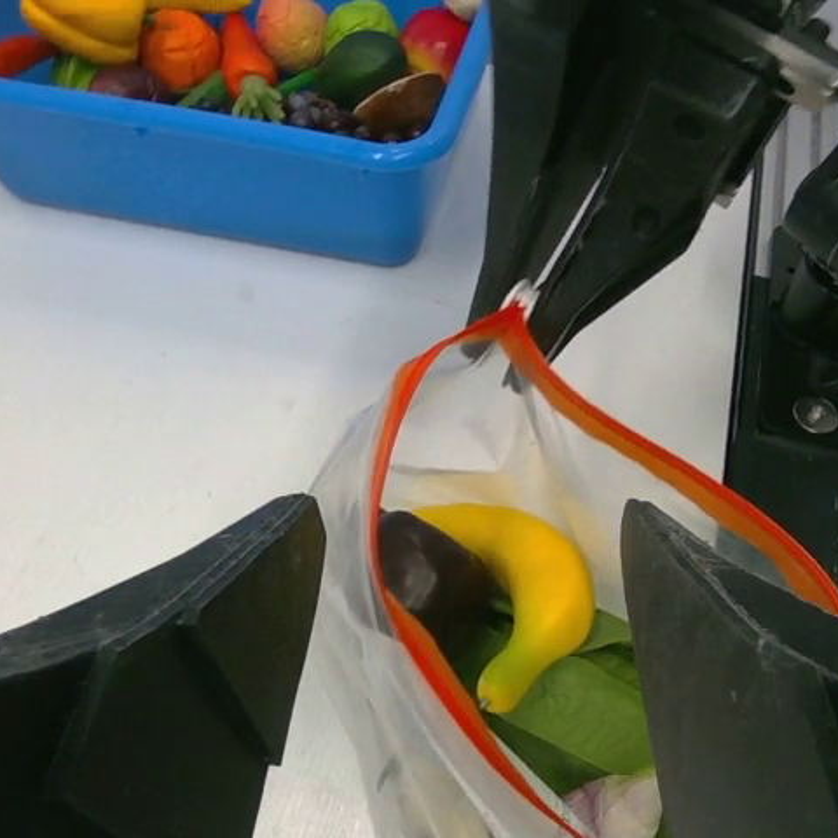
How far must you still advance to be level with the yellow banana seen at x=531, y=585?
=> ~0.053m
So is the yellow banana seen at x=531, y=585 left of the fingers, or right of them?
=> Right
